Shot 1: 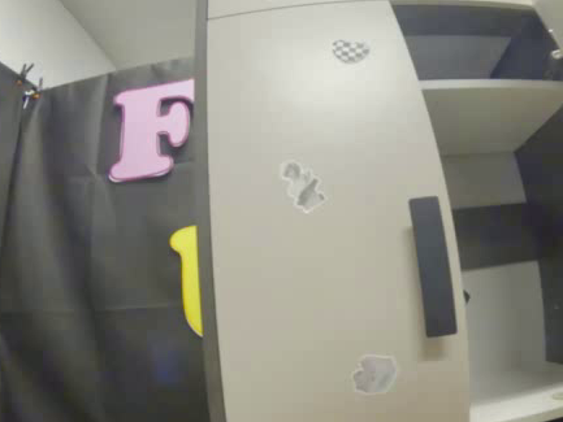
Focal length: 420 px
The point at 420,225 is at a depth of 0.390 meters.
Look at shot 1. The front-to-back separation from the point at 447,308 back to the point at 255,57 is 0.143 meters.
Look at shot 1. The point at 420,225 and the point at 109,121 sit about 0.941 meters from each other.
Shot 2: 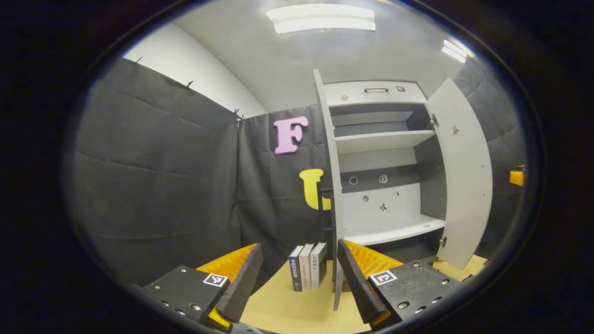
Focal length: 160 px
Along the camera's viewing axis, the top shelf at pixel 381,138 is 0.558 meters out.
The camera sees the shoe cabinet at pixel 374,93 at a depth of 0.482 meters.
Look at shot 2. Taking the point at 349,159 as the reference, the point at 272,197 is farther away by 0.211 meters.
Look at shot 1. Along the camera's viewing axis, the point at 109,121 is 1.049 meters out.
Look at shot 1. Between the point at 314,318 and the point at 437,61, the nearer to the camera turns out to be the point at 314,318.
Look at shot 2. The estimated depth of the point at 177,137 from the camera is 0.735 meters.
